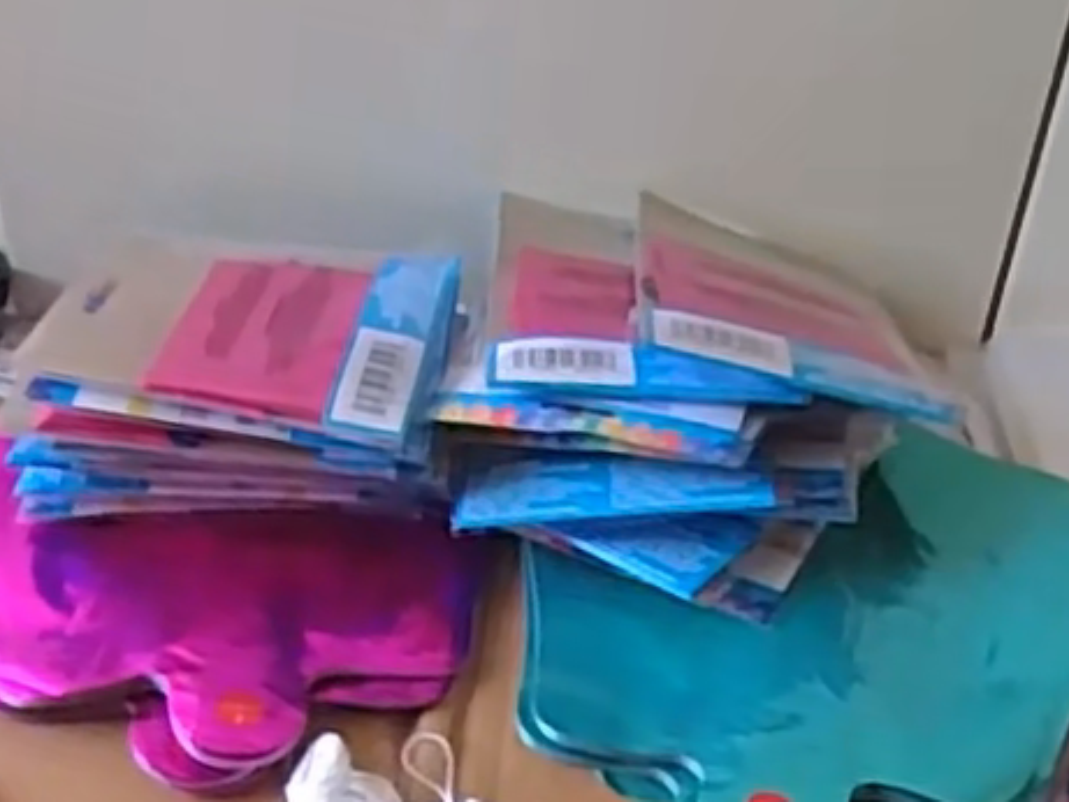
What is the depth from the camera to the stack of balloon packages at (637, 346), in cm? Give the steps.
Edge pixels: (499, 232), (959, 417)
True span across the line of sight ≈ 19.4 cm
Span in pixels = √((959 - 499)² + (417 - 232)²) = 496 px
Focal length ≈ 1480 px
Depth = focal length × true span / span in pixels = 1480 × 19.4 / 496 = 57.9 cm
